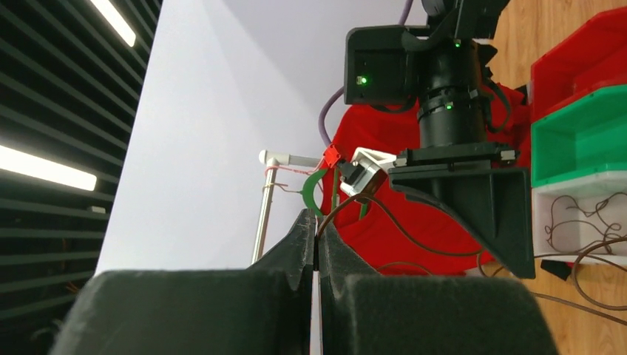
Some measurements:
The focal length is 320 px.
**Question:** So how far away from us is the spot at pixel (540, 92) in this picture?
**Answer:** ~23.1 in

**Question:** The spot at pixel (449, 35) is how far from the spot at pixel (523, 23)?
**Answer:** ~27.5 in

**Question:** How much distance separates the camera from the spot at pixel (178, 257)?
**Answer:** ~29.8 in

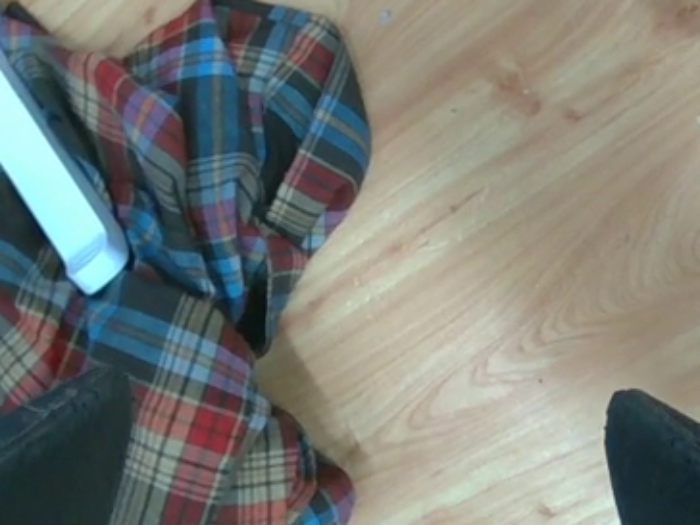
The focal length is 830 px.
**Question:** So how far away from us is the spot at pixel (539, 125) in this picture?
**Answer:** ~16.8 in

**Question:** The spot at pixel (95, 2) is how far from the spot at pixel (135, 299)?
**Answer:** ~7.5 in

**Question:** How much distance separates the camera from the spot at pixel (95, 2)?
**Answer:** ~19.1 in

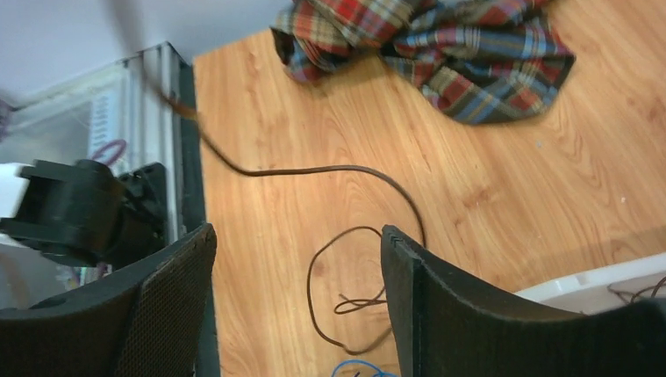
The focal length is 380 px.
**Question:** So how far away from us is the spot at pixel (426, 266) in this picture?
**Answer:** ~3.9 in

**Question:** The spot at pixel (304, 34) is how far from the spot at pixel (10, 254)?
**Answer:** ~18.4 in

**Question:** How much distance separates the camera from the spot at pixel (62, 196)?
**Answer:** ~11.6 in

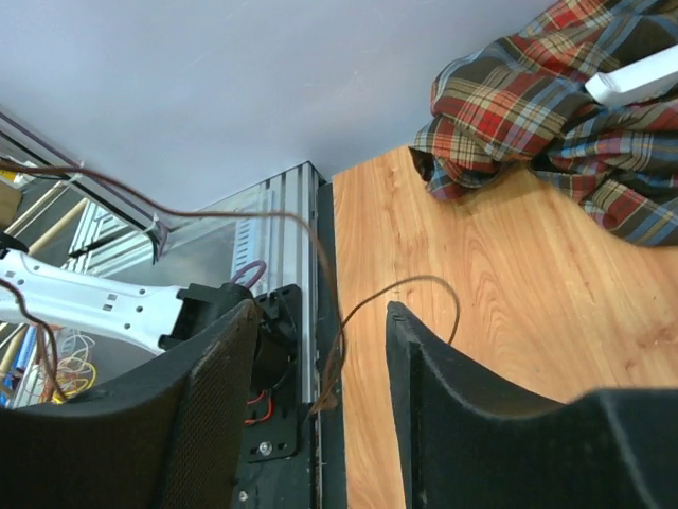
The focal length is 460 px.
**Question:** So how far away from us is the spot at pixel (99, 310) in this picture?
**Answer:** ~16.3 in

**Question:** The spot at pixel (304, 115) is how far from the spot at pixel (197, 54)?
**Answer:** ~6.0 in

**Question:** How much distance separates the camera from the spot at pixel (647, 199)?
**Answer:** ~15.1 in

